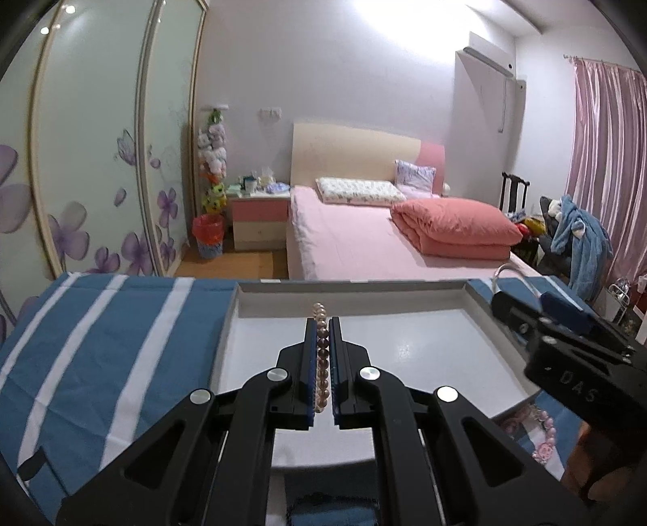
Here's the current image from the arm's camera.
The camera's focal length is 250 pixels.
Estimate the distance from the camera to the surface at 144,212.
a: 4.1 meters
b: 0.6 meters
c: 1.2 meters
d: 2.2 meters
c: 1.2 meters
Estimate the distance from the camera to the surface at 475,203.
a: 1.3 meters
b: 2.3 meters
a: 1.3 meters
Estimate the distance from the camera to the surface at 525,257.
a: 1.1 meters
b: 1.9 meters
b: 1.9 meters
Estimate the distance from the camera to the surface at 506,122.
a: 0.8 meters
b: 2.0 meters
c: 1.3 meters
b: 2.0 meters
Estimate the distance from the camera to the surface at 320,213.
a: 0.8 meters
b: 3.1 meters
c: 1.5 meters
c: 1.5 meters
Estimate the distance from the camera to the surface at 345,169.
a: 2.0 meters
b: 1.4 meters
a: 2.0 meters
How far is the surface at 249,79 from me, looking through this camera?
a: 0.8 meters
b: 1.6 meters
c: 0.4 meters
b: 1.6 meters
